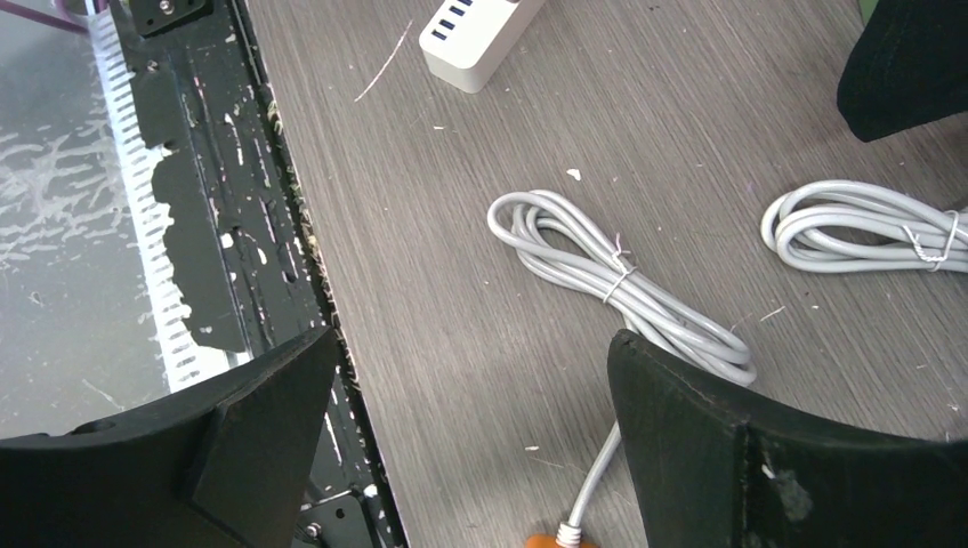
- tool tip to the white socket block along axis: 26.6 centimeters
